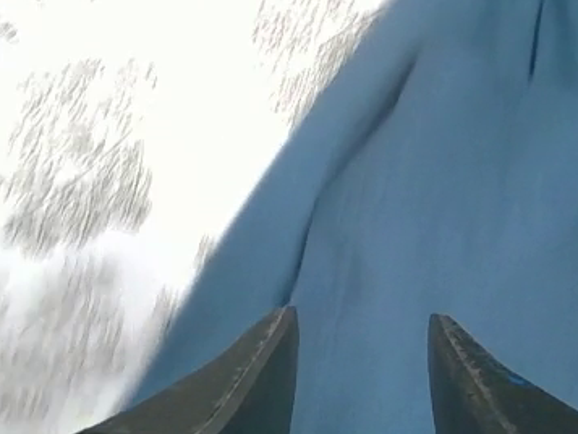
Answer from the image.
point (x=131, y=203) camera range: 22.3 centimetres.
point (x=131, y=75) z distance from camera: 22.1 centimetres.
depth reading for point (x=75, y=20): 21.8 centimetres.
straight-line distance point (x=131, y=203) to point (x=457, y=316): 12.6 centimetres.
